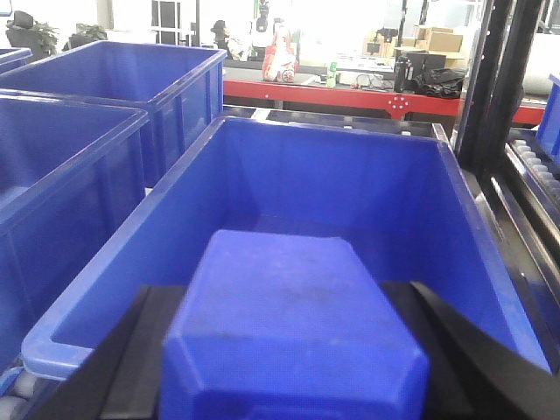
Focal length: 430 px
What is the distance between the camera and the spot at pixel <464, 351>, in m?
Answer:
0.079 m
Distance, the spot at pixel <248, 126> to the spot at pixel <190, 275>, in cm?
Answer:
24.9 cm
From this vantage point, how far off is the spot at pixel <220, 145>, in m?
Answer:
0.660 m
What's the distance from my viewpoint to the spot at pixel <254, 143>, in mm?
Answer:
689 mm
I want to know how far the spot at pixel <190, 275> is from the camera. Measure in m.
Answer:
0.568 m
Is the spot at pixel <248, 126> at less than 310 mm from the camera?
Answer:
no
